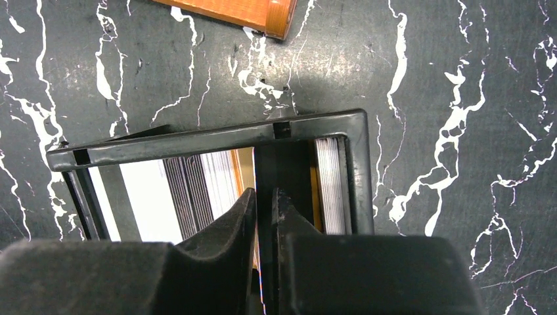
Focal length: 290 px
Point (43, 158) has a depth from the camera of 0.209 metres.
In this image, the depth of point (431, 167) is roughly 0.197 metres.
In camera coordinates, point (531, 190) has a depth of 0.197 metres.
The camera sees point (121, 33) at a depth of 0.185 metres.
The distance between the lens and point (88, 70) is 0.191 metres.
